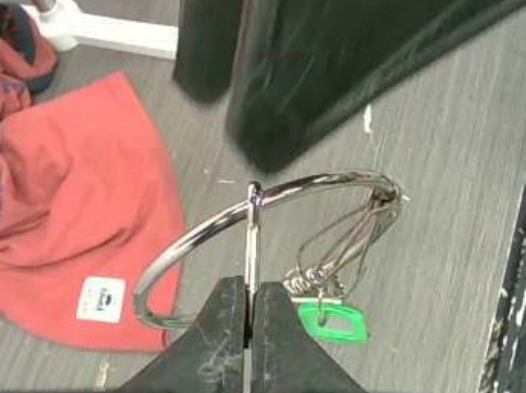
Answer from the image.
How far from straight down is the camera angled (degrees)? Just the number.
27

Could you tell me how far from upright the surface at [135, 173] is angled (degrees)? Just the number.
80

